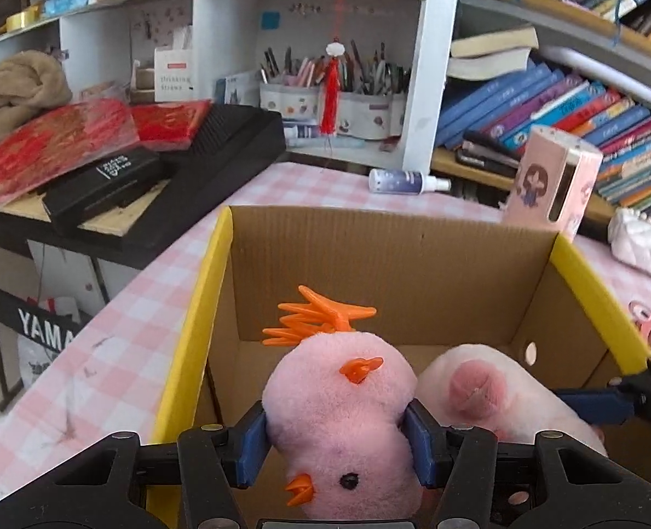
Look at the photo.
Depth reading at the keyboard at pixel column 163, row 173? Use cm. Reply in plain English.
From the lens, the keyboard at pixel column 163, row 173 is about 51.3 centimetres away.
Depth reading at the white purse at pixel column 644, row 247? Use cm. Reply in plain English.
From the lens, the white purse at pixel column 644, row 247 is about 43.9 centimetres away.
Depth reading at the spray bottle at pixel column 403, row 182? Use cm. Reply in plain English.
From the lens, the spray bottle at pixel column 403, row 182 is about 54.8 centimetres away.
